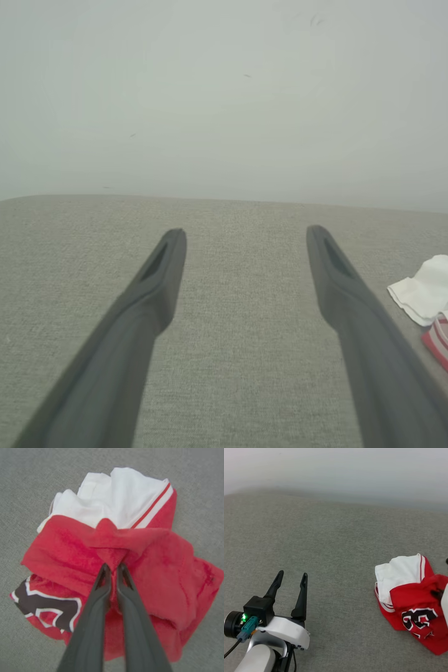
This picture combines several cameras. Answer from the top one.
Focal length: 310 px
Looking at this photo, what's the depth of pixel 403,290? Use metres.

Looks like 0.273 metres.

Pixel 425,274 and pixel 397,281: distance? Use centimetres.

That's roughly 2.8 centimetres.

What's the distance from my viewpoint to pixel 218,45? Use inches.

Around 19.5 inches.

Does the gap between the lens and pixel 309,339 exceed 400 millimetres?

No.

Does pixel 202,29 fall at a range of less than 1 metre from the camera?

Yes.

